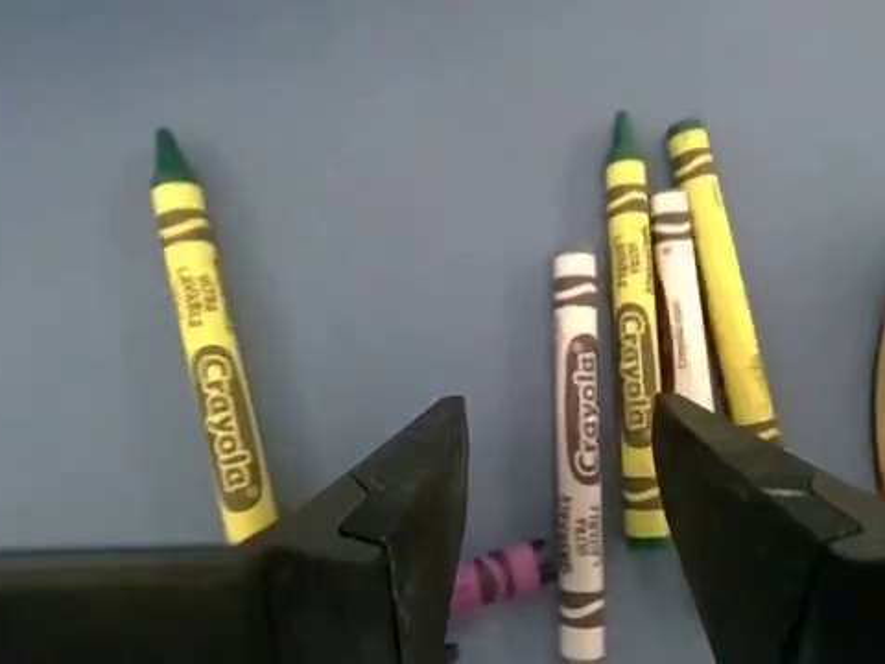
The side-to-side move that centers the gripper on the white crayon near (576, 425) is 0.4 cm right.
The distance from the camera to the white crayon near (576, 425) is 11.7 cm.
